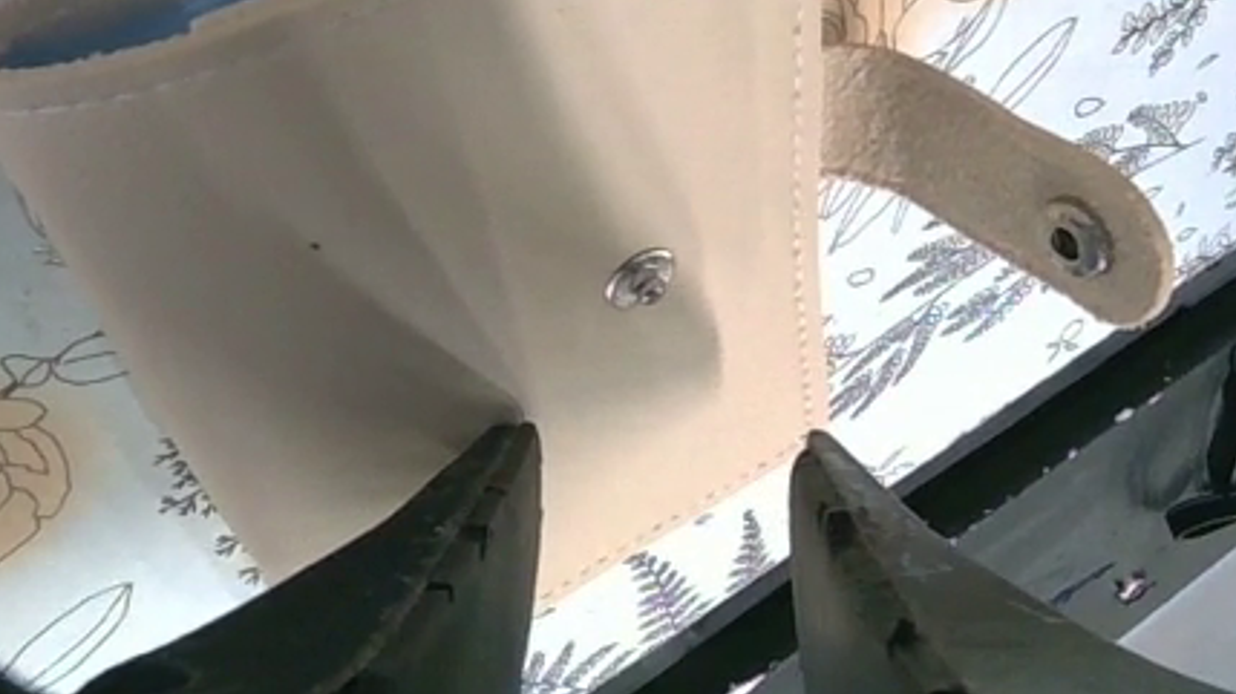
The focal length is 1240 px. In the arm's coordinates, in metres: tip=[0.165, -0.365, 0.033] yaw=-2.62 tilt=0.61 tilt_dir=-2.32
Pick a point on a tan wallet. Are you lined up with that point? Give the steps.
Tan wallet: at (419, 128)
Where the gripper would land if lowered straight down: (620, 412)
Error right in the picture ~ -0.021 m
Error up in the picture ~ 0.050 m
Picture right, in the arm's axes = (cos(yaw), sin(yaw)) = (cos(-2.62), sin(-2.62)) = (-0.867, -0.498)
Picture up, in the arm's axes = (-sin(yaw), cos(yaw)) = (0.498, -0.867)
Move = error right * picture right + error up * picture up = -0.021 * (-0.867, -0.498) + 0.050 * (0.498, -0.867) = (0.043, -0.033) m
Goal = tip + move = (0.165, -0.365) + (0.043, -0.033) = (0.208, -0.398) m
Length of the move = sqrt(0.043**2 + (-0.033)**2) = 0.054 m
Lined up (within 0.02 m)? 0.054 >= 0.02, so no
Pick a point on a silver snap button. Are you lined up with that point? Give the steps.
Silver snap button: at (638, 283)
Where the gripper would land if lowered straight down: (620, 412)
Error right in the picture ~ 0.003 m
Error up in the picture ~ 0.020 m
Picture right, in the arm's axes = (cos(yaw), sin(yaw)) = (cos(-2.62), sin(-2.62)) = (-0.867, -0.498)
Picture up, in the arm's axes = (-sin(yaw), cos(yaw)) = (0.498, -0.867)
Move = error right * picture right + error up * picture up = 0.003 * (-0.867, -0.498) + 0.020 * (0.498, -0.867) = (0.007, -0.019) m
Goal = tip + move = (0.165, -0.365) + (0.007, -0.019) = (0.172, -0.384) m
Length of the move = sqrt(0.007**2 + (-0.019)**2) = 0.02025 m
Lined up (within 0.02 m)? 0.02025 >= 0.02, so no
